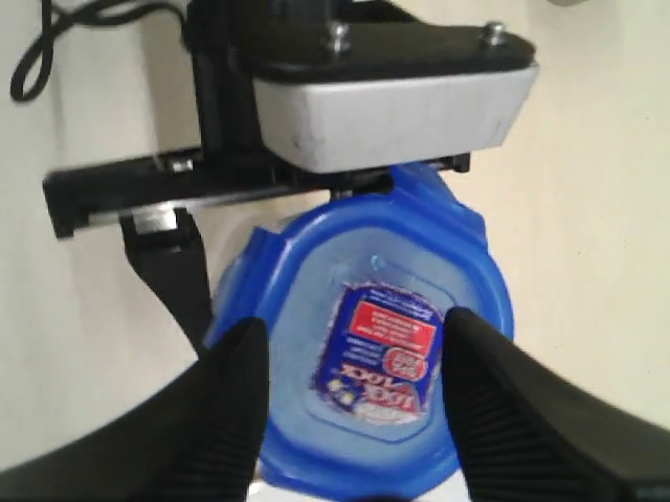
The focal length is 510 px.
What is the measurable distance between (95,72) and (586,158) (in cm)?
37.0

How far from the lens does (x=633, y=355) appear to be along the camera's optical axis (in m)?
0.447

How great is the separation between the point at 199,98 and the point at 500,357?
140 mm

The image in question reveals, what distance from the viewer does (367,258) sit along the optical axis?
0.501 feet

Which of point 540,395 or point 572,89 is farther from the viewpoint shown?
point 572,89

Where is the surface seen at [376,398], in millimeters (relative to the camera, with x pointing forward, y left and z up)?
(154, -13, -50)

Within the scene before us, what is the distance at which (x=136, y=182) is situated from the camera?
18.8 cm

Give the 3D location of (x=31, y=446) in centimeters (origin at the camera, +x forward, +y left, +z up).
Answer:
(28.7, 16.7, -11.9)

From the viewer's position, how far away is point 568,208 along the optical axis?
0.423 m

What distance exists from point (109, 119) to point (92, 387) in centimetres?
15.4

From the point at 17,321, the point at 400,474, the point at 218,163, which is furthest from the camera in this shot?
the point at 17,321

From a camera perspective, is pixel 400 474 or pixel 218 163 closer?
pixel 400 474

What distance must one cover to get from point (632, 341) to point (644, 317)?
0.080 feet

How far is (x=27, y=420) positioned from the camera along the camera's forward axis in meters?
0.287

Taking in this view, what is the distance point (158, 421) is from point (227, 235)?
0.849 ft

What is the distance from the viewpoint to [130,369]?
30.5 cm

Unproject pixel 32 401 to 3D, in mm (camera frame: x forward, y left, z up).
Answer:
(288, 166, -94)

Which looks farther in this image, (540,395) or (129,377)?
(129,377)

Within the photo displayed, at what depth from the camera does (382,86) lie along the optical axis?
128mm

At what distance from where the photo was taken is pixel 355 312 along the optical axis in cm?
15.1

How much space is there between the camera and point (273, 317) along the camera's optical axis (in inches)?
5.62

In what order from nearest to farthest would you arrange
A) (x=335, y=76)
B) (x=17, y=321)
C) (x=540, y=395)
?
(x=540, y=395) → (x=335, y=76) → (x=17, y=321)

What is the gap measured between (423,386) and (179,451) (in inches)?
4.30
